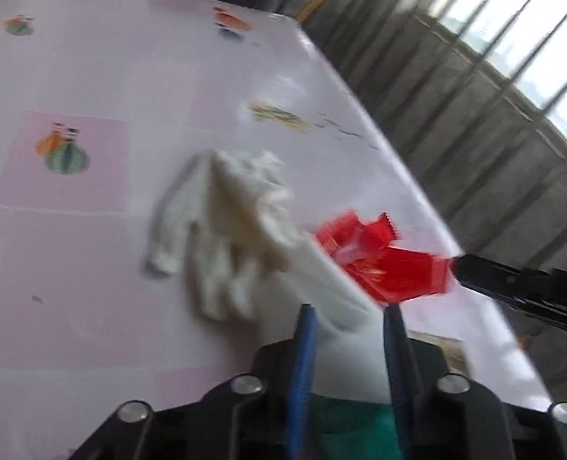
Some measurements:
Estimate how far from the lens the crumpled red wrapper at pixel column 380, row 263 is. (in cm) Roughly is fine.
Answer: 28 cm
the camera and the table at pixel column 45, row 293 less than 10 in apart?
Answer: yep
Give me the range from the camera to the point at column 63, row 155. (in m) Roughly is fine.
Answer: 0.23 m
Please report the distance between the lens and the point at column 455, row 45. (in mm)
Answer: 1110 mm
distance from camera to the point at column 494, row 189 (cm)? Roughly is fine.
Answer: 101 cm
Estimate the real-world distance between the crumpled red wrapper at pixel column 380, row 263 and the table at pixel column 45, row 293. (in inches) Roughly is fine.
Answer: 9 in
